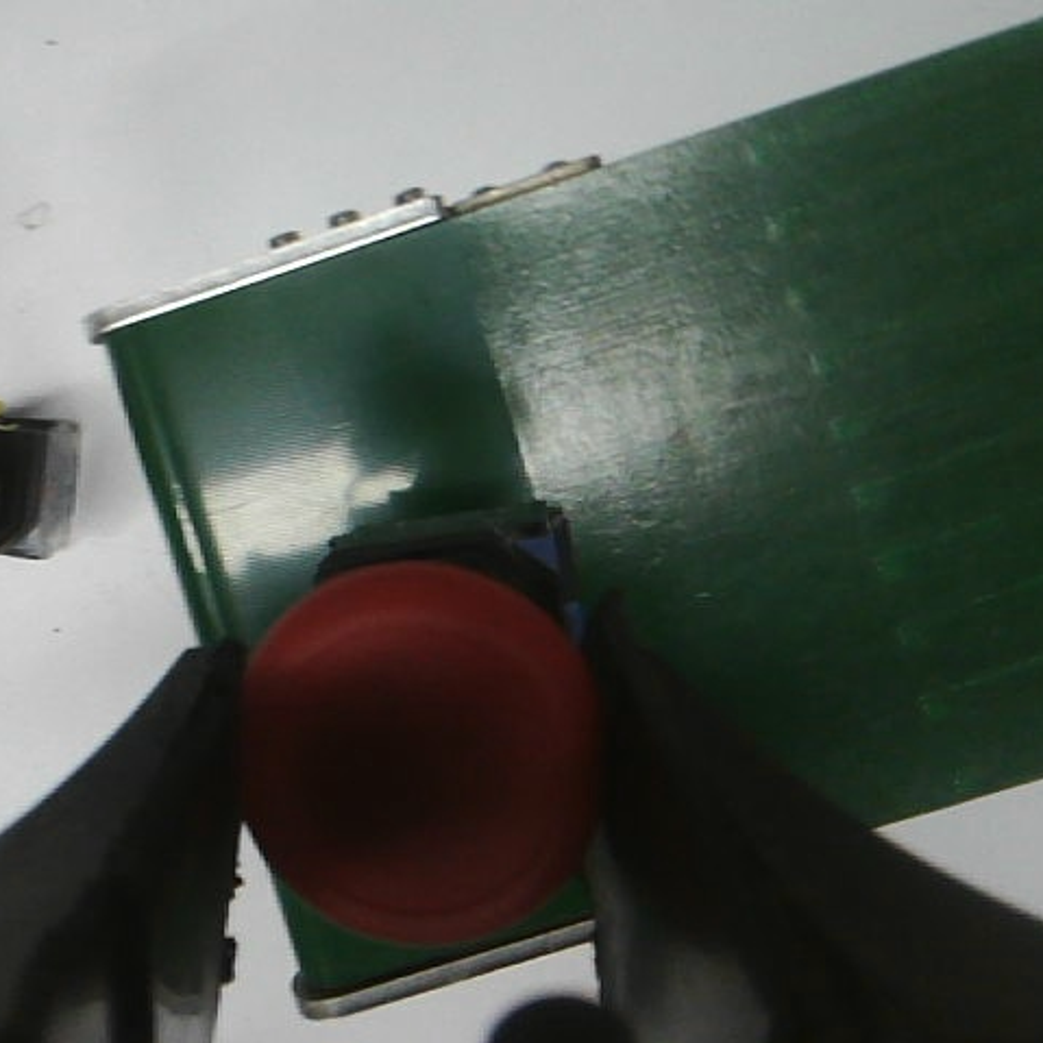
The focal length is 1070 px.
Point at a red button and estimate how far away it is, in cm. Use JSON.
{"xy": [423, 719], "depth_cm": 11.1}
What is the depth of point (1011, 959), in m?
0.06
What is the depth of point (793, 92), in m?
0.28
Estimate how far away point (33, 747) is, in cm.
30.4
